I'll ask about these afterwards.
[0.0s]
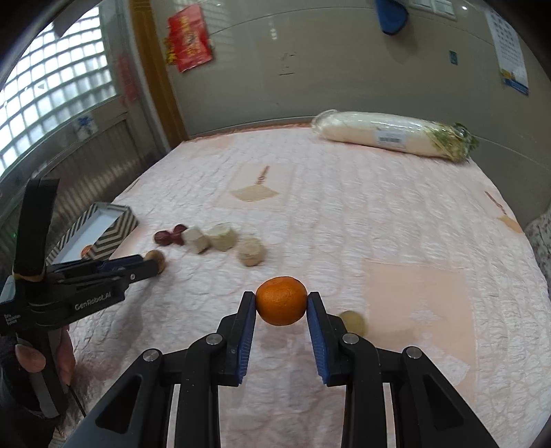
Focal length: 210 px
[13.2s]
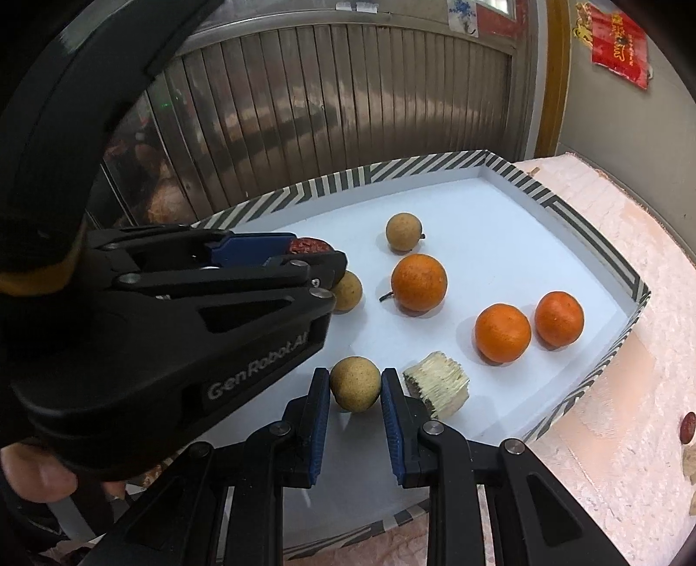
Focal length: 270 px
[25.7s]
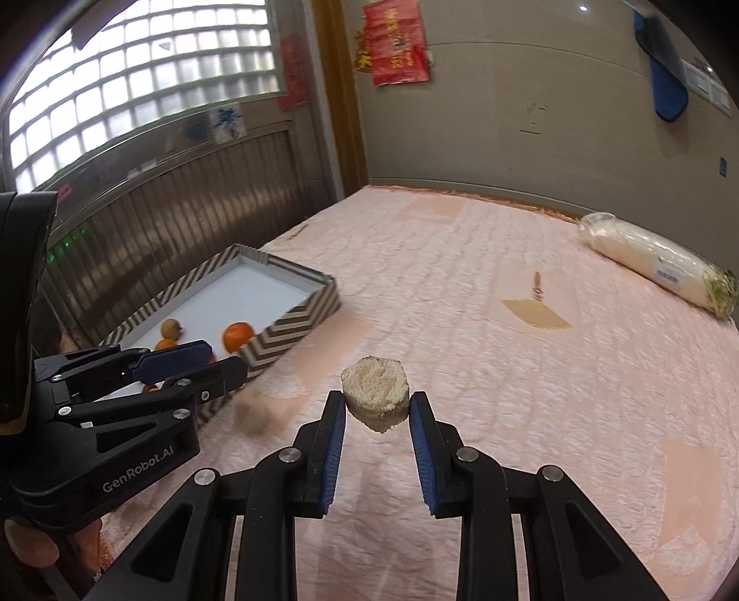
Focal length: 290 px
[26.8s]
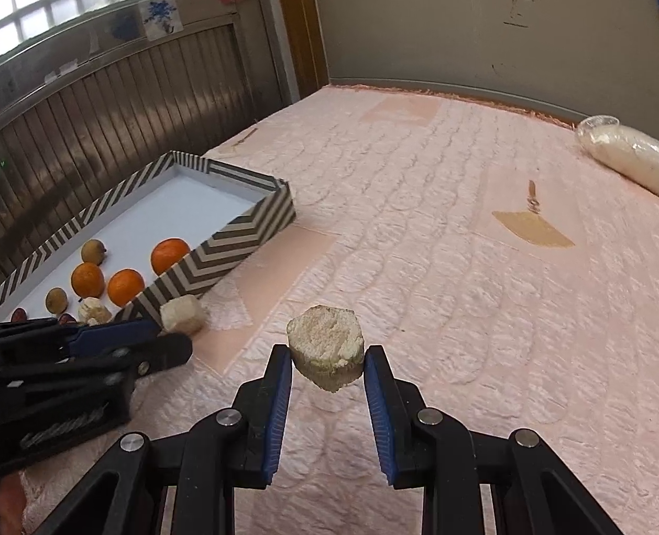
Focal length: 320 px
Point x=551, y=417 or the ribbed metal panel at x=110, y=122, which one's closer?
Point x=551, y=417
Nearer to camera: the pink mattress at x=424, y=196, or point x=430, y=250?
Point x=430, y=250
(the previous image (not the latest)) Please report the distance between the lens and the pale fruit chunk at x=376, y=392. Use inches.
4.6 in
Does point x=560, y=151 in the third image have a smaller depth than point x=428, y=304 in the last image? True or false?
False
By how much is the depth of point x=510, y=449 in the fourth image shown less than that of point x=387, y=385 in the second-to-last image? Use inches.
2.2 in
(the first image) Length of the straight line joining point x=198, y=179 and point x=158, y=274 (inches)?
8.7 in
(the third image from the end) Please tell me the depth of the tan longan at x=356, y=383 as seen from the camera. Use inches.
4.3 in
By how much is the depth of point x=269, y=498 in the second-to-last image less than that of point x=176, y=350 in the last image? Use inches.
3.6 in
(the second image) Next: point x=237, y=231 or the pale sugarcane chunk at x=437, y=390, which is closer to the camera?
The pale sugarcane chunk at x=437, y=390
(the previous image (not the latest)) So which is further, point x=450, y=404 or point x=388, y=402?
Point x=450, y=404
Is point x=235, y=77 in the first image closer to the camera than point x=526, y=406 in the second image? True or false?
False
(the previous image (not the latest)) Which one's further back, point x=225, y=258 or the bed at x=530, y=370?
Point x=225, y=258
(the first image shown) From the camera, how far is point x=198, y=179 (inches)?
14.5 in
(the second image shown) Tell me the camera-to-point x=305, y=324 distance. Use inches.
2.8 in
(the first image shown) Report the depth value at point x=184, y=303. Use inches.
7.1 in
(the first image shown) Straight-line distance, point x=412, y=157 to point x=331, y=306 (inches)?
12.6 in
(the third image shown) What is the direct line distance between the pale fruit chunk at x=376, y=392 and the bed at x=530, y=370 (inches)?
6.2 in
